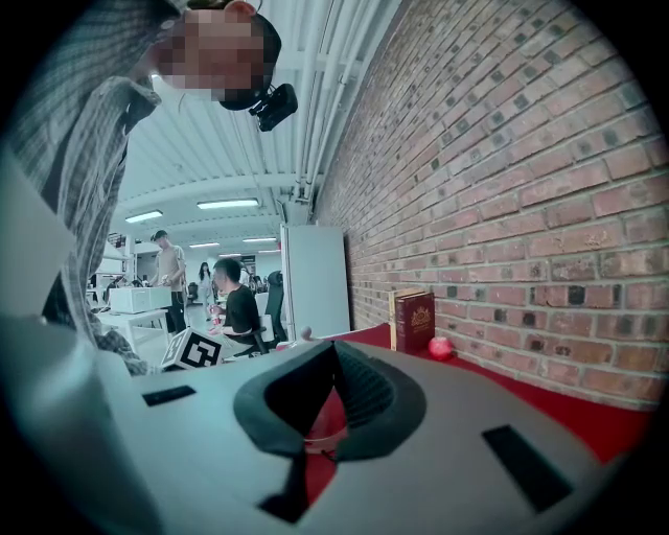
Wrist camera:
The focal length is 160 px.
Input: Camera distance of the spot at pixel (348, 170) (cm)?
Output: roughly 128.6 centimeters
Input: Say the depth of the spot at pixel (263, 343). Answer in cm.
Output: roughly 128.8 centimeters
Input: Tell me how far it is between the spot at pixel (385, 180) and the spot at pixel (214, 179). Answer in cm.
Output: roughly 289.0 centimeters
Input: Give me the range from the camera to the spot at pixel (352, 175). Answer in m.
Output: roughly 1.204 meters
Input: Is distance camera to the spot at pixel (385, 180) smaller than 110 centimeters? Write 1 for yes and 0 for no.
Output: 1
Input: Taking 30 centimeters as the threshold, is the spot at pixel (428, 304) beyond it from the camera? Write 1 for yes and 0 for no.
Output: 1
